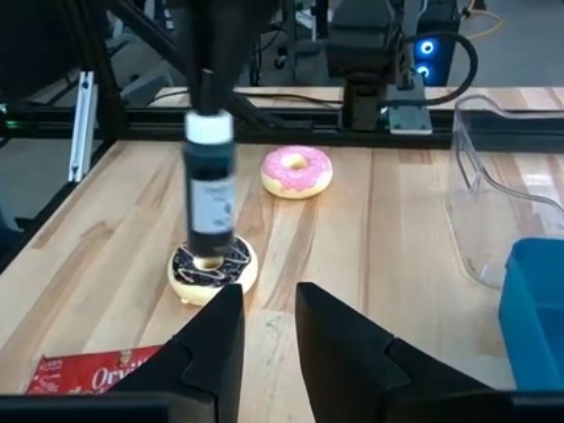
How wide is the pink donut where the fingers would close on it?
[A] 6.8 inches
[B] 3.2 inches
Answer:
B
Need the farther of the small dark bottle and the pink donut from the camera.
[A] the small dark bottle
[B] the pink donut
Answer:
B
Report the point-to-point distance between the pink donut @ x=297, y=165 and the small dark bottle @ x=208, y=129.
[A] 10.6 inches
[B] 17.3 inches
[C] 4.0 inches
[D] 6.5 inches
Answer:
A
Measured side to side, is the small dark bottle larger than 0.5 inches?
[A] No
[B] Yes
Answer:
B
